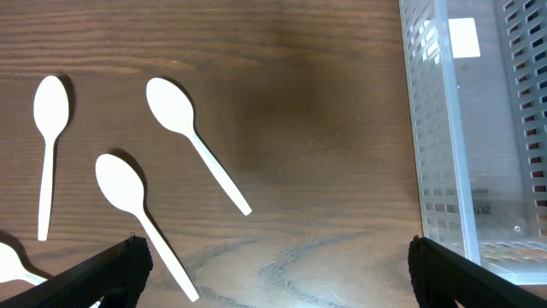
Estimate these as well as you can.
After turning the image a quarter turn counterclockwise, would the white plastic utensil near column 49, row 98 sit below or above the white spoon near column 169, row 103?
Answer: Below.
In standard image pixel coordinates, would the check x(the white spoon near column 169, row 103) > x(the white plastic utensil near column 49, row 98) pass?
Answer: Yes.
